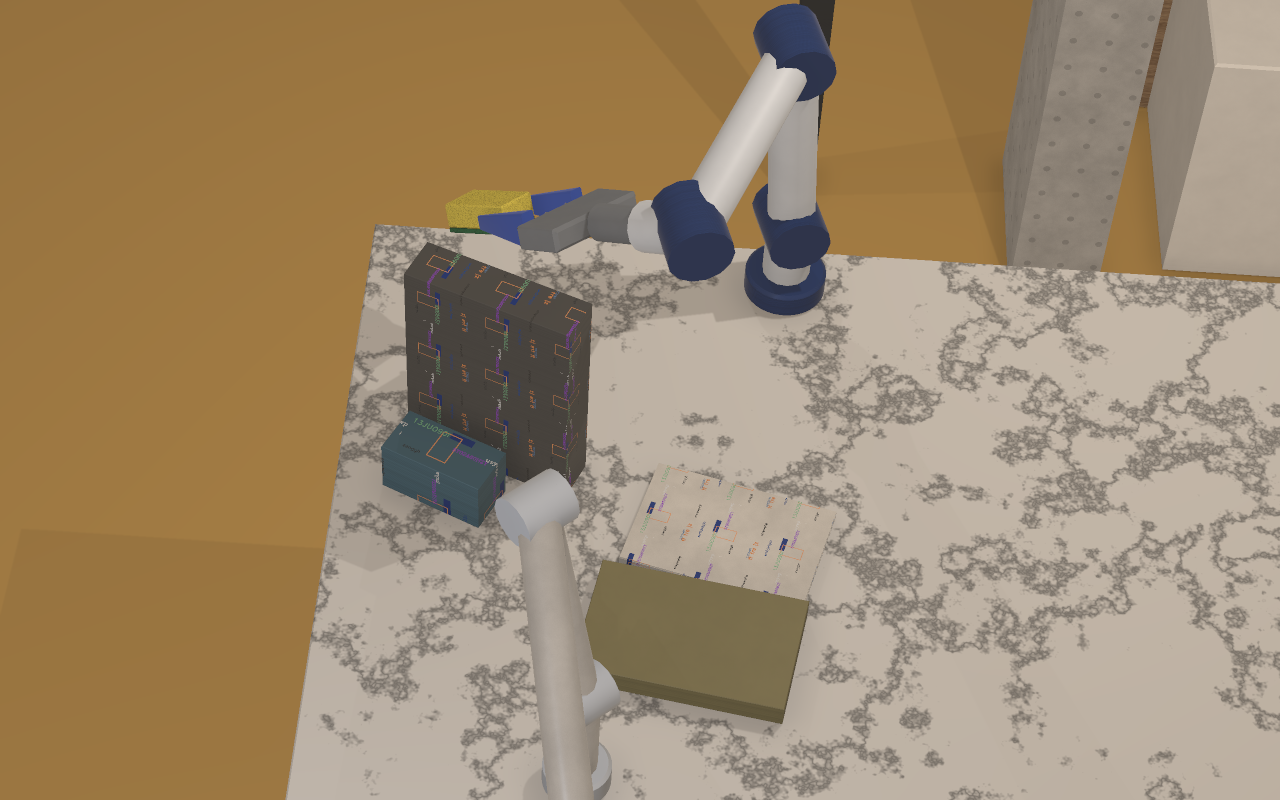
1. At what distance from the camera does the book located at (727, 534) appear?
3.31 m
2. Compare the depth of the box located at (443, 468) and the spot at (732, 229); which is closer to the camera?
the box located at (443, 468)
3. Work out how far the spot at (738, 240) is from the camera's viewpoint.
4.55 m
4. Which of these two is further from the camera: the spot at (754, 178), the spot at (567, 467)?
the spot at (754, 178)
